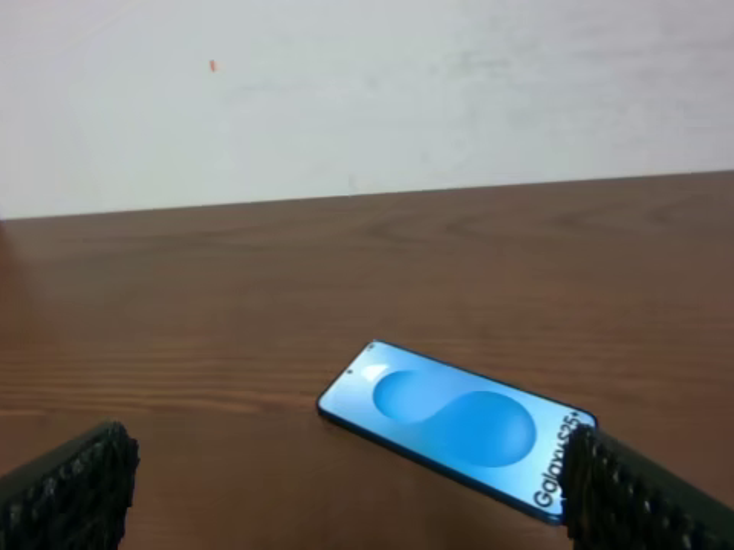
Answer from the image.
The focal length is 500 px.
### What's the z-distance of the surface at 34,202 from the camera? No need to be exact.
62 centimetres, roughly.

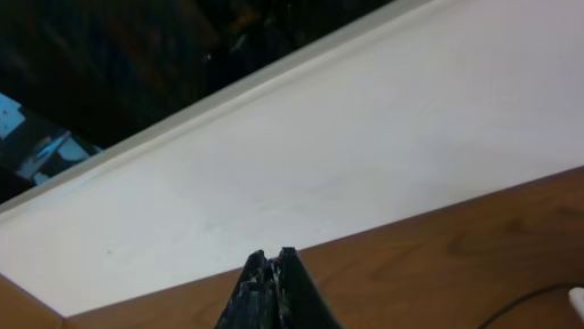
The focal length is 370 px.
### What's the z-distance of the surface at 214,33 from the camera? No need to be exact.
200 centimetres, roughly.

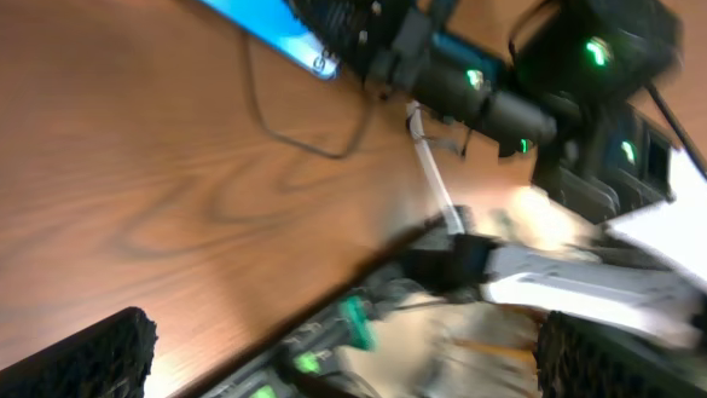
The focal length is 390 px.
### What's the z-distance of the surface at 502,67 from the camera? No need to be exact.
26 centimetres, roughly.

